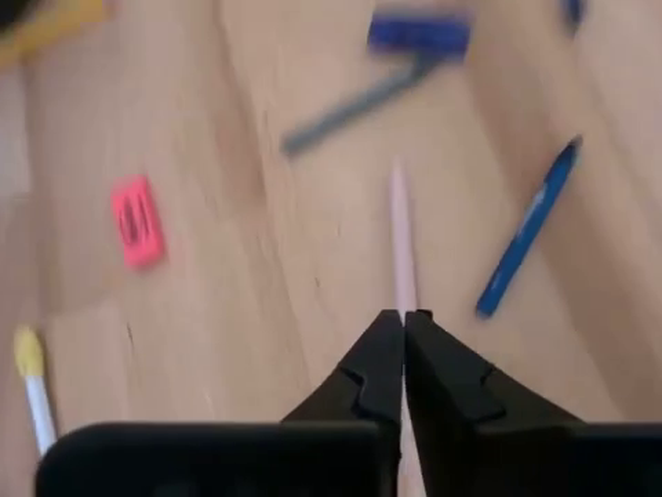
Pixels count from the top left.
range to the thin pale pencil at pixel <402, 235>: 20.4cm
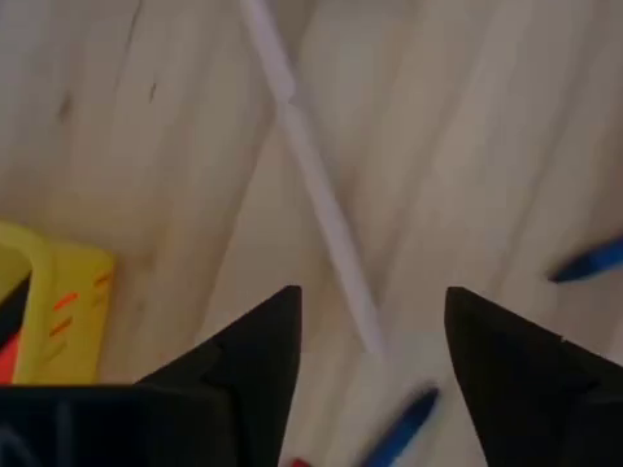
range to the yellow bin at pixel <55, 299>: 10.0cm
